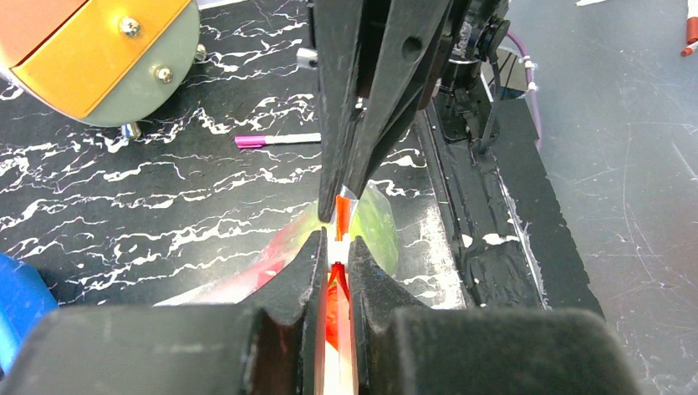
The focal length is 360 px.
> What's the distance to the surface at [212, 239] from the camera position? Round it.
43 cm
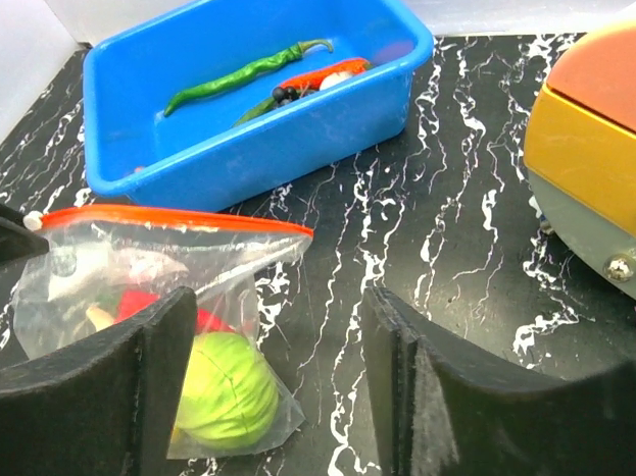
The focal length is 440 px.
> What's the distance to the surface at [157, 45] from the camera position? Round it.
63 cm
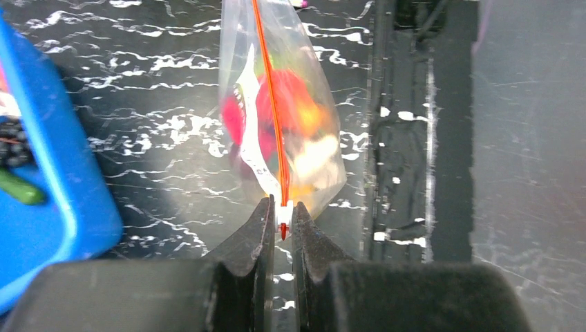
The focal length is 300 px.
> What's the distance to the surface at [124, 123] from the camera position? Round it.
44 cm
